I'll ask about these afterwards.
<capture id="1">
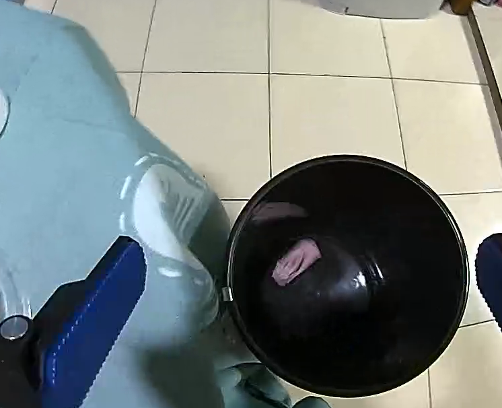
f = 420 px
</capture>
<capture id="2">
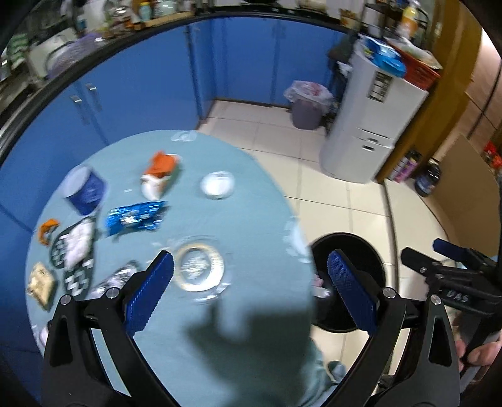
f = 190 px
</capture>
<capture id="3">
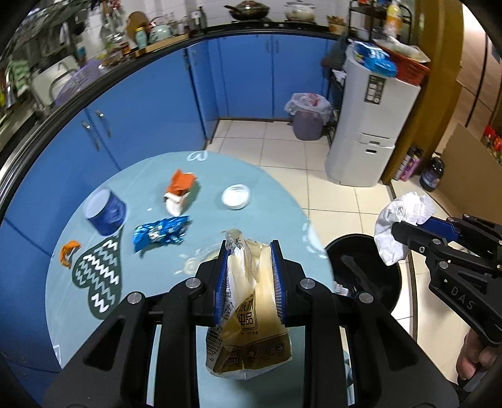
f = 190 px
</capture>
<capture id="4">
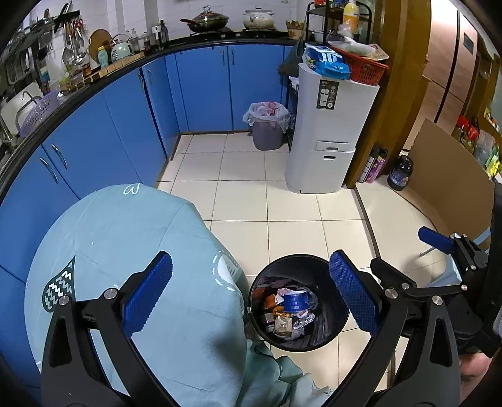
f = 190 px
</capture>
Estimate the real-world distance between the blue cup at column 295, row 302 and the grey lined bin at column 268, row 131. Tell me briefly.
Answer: About 108.5 cm, straight-line.
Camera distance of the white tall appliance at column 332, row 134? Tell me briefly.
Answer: Around 81.3 cm.
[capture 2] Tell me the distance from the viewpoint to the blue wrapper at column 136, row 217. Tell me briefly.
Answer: Somewhere near 22.0 cm.
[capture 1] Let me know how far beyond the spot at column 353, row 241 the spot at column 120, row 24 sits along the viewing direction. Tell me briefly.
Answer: Just about 37.0 cm.
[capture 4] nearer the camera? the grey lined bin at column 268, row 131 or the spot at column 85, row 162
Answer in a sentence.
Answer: I'd say the spot at column 85, row 162.
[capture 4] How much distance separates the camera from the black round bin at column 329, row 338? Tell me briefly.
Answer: Looks like 29.2 cm.
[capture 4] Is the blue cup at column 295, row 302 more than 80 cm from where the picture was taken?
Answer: No
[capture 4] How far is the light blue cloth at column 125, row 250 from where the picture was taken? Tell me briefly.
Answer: Close to 26.9 cm.
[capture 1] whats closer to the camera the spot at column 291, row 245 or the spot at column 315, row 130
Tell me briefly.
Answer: Looks like the spot at column 291, row 245.
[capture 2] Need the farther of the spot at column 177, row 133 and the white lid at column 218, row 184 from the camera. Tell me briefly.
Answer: the spot at column 177, row 133
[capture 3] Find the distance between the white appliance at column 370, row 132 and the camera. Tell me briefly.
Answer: Somewhere near 75.9 cm.
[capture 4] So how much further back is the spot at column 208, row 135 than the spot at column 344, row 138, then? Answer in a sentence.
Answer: It's 70.3 cm deeper.
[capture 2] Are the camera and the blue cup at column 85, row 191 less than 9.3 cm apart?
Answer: No
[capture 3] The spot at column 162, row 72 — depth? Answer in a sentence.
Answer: I'd estimate 66.4 cm.
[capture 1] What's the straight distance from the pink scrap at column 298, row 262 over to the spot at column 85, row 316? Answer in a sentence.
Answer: That's roughly 50.1 cm.
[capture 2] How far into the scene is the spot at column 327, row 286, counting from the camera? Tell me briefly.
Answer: Estimated at 53.4 cm.
